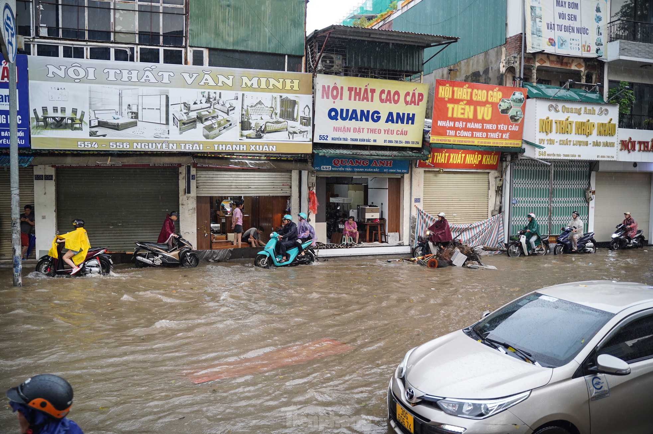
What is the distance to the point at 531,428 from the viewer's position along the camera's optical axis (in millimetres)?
3439

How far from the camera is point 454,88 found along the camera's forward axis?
1584 cm

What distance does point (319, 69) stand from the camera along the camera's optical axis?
635 inches

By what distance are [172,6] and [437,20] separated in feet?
40.8

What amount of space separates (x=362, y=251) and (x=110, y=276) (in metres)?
7.81

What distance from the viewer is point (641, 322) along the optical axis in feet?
13.4

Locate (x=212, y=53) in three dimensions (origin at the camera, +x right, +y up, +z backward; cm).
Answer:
(-334, 479, -1416)

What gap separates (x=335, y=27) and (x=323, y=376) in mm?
10263

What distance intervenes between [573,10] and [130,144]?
16.1 meters

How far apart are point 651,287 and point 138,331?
22.1ft

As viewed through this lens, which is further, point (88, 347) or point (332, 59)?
point (332, 59)

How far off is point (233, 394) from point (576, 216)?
16.0 meters

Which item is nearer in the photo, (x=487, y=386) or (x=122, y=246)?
(x=487, y=386)

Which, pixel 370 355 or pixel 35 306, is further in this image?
pixel 35 306

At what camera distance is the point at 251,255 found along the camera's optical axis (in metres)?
15.1

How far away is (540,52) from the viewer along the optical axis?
17.5 meters

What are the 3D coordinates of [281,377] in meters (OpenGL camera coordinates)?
(-0.53, -1.89, -5.67)

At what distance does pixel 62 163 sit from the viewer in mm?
12570

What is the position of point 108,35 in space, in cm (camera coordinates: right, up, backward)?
(-616, 514, -1361)

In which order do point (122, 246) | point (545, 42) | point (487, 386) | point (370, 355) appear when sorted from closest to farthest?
point (487, 386), point (370, 355), point (122, 246), point (545, 42)

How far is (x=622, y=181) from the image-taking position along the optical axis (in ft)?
66.7

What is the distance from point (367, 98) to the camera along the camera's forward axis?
14953 millimetres

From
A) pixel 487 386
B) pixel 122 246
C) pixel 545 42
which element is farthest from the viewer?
pixel 545 42
